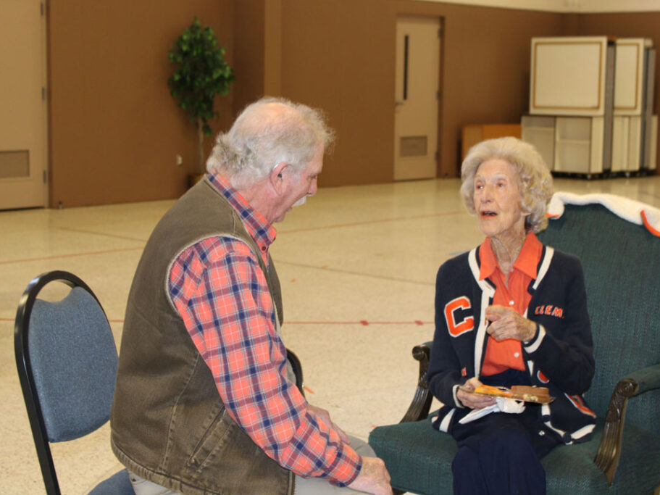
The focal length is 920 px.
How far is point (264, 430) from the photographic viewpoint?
5.54 feet

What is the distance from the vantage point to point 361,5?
12.1 m

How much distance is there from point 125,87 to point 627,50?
740cm

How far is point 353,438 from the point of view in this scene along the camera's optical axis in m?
2.30

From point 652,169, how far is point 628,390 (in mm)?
12762

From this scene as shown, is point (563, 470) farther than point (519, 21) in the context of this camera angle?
No

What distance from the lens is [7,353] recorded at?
14.9 feet

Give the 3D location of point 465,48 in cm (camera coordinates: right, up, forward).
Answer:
(200, 293, 1350)

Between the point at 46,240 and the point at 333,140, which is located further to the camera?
the point at 46,240

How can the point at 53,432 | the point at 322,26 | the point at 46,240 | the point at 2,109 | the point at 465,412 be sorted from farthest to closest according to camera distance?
the point at 322,26, the point at 2,109, the point at 46,240, the point at 465,412, the point at 53,432

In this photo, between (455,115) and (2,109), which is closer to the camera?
(2,109)

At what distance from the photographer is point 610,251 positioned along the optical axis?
2.78m

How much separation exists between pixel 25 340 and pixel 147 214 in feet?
25.2

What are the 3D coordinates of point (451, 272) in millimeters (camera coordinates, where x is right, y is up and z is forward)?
(333, -67, 2502)

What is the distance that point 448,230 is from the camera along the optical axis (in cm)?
852

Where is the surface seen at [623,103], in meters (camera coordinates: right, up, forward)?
(4.31, 2.12, 13.38)

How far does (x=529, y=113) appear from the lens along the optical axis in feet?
46.0

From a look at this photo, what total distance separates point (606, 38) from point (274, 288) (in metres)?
12.2

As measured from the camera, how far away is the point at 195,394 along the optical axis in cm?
172

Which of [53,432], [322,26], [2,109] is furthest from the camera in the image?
[322,26]

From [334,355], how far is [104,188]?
6.20 meters

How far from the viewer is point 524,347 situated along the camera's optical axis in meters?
2.34

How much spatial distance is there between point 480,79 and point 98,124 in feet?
20.7
